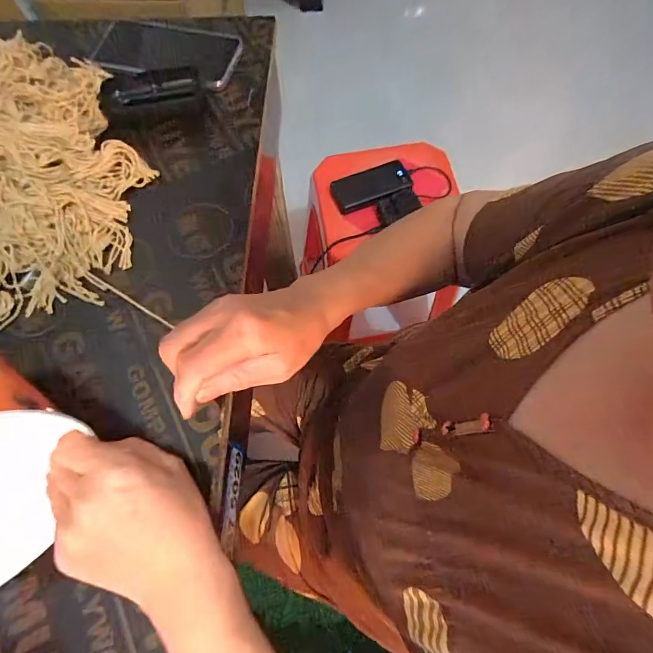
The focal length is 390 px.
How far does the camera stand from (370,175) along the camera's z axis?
2.732 ft

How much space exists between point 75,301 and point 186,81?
0.273 metres

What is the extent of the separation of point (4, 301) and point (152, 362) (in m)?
0.156

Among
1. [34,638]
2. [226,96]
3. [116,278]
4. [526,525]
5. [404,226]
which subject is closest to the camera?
[526,525]

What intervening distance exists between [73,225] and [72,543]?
27.5 centimetres

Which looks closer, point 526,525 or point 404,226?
point 526,525

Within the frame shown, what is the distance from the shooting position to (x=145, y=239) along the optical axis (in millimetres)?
376

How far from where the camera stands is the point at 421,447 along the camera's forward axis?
0.272m

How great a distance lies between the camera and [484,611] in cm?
17.6

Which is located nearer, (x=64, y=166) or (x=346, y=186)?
(x=64, y=166)

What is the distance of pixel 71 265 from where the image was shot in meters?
0.345

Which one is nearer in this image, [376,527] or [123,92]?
[376,527]

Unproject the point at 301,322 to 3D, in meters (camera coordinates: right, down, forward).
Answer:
(-0.018, -0.002, 0.271)

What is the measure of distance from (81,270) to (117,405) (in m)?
0.135

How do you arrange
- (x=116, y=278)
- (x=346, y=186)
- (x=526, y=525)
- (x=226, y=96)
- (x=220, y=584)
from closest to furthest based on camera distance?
(x=526, y=525)
(x=220, y=584)
(x=116, y=278)
(x=226, y=96)
(x=346, y=186)

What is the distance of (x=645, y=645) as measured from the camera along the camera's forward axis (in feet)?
0.429

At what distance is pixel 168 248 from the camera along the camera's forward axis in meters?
0.371

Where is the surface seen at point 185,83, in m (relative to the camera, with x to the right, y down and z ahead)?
(-0.157, -0.267, 0.436)

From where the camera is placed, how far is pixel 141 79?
43.7 centimetres

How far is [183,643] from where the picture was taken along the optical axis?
0.212 m

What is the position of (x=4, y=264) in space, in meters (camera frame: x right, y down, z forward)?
(-0.290, -0.055, 0.338)

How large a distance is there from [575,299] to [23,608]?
412 millimetres

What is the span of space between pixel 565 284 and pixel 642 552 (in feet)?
0.480
